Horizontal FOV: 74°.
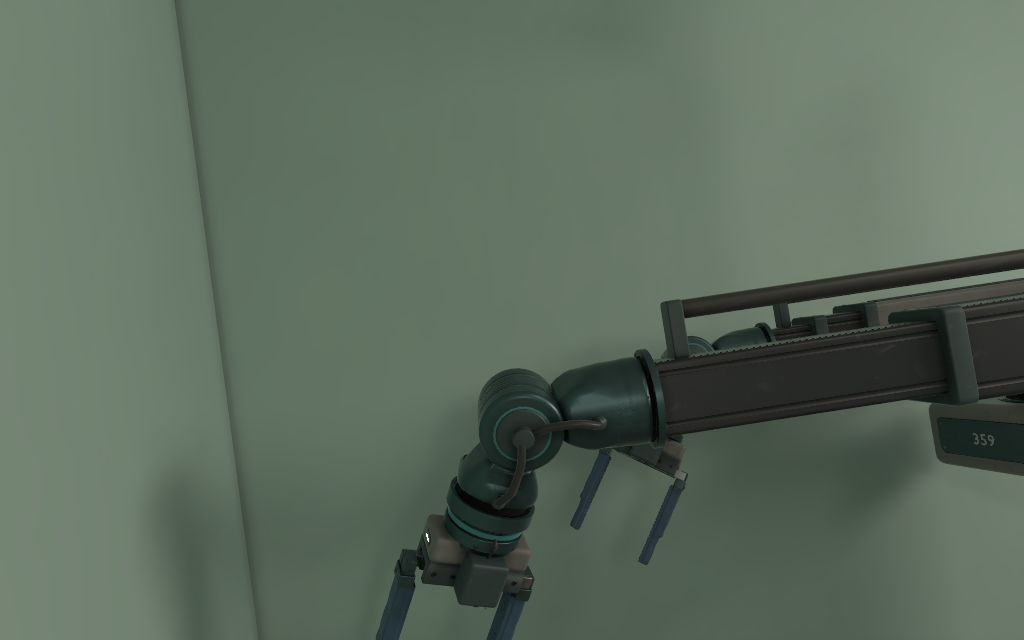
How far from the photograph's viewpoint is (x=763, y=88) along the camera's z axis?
1133 mm

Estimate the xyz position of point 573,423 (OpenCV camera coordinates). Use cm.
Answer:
(4.3, 7.3, 48.4)

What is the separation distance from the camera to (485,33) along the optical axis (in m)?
1.035

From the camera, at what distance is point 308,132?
96.7cm

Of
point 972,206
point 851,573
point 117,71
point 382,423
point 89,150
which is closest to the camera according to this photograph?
point 89,150

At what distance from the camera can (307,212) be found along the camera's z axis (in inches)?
37.76

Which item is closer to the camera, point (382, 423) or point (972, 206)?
point (382, 423)

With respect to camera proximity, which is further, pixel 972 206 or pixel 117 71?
pixel 972 206

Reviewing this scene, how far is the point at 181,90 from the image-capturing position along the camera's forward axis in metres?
0.904

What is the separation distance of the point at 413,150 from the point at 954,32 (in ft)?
3.280

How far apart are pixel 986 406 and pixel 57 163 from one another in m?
1.037

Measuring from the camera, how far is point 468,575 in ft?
1.666

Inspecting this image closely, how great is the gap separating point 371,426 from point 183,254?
33.5 cm

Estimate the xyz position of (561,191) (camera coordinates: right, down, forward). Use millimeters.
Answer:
(75, -196, 1043)

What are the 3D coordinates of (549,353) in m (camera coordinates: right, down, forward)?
(0.056, 0.050, 1.021)

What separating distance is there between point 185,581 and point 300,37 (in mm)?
730

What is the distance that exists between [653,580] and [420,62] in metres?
0.847

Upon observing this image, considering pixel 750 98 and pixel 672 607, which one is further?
pixel 750 98

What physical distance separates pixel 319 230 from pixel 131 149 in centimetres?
33.7

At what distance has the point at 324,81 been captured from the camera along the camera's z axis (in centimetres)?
97.7

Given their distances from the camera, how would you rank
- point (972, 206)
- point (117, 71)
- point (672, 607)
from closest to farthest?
point (117, 71)
point (672, 607)
point (972, 206)

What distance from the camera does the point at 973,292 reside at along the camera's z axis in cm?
84.2

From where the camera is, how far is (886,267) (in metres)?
1.161
